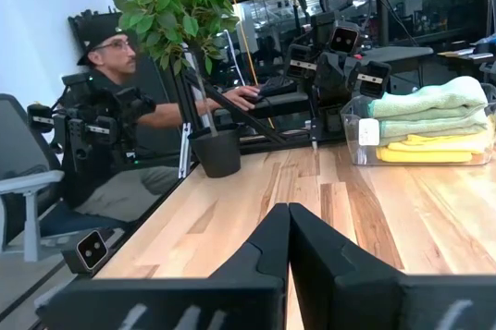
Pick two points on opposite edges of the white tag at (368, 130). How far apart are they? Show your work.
Actual size ≈ 5.0 cm
Opposite edges: (368, 118), (368, 145)
Size in the image = 145 − 118 = 27 px
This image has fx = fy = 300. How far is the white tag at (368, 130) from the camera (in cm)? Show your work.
Depth = focal length × actual size / size in the image = 300 × 5.0 / 27 = 55.6 cm
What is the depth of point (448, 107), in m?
0.511
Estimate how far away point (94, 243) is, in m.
0.439
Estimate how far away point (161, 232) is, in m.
0.507
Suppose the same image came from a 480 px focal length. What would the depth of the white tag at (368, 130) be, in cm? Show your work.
Depth = focal length × actual size / size in the image = 480 × 5.0 / 27 = 88.9 cm
